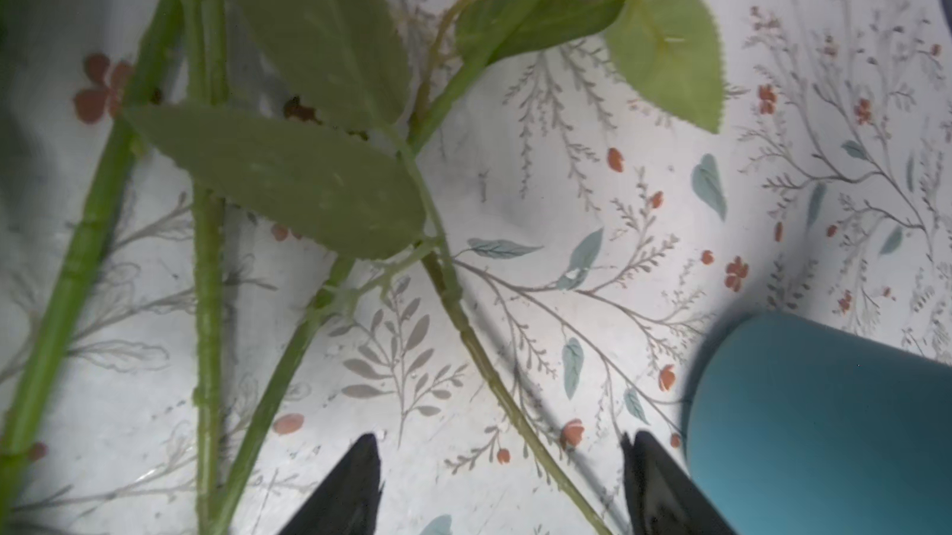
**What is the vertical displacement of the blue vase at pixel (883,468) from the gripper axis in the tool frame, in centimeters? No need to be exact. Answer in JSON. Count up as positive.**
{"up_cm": -3}

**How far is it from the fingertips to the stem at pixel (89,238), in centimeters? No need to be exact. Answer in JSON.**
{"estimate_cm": 10}

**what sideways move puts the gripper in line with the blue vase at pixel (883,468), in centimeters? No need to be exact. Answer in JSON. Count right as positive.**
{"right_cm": 12}

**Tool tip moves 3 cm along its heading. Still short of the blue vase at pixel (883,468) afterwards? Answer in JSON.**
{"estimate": false}

